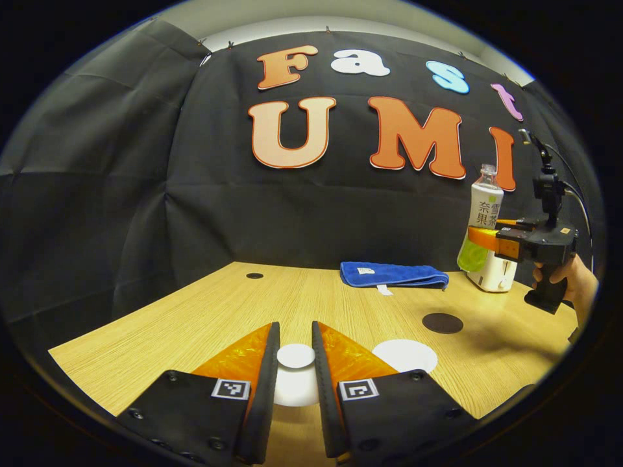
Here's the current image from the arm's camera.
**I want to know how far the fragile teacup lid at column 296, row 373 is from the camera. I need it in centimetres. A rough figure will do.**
9 centimetres

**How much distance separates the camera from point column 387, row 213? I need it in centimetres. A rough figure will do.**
66 centimetres

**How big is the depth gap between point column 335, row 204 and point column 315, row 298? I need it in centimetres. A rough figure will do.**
18 centimetres

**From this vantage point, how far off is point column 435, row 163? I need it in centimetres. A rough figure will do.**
59 centimetres

